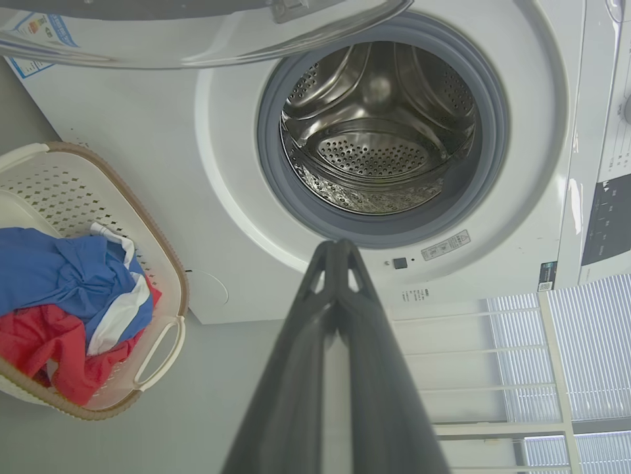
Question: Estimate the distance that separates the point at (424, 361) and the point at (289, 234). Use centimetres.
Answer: The distance is about 174.5 cm.

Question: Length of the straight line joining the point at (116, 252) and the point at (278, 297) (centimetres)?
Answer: roughly 27.8 cm

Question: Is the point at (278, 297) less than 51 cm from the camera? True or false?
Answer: False

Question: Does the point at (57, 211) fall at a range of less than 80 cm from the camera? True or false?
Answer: True

